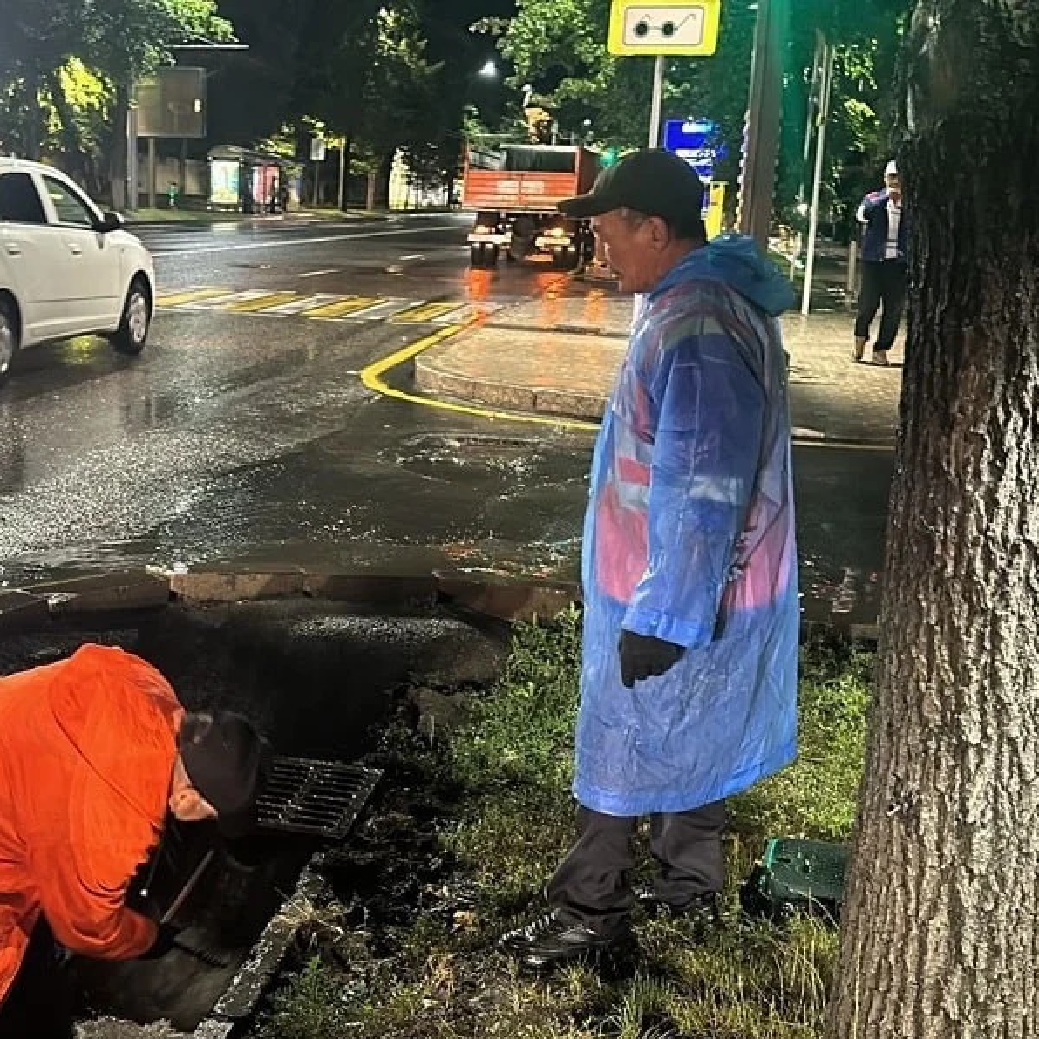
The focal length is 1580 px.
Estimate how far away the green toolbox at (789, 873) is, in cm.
357.9
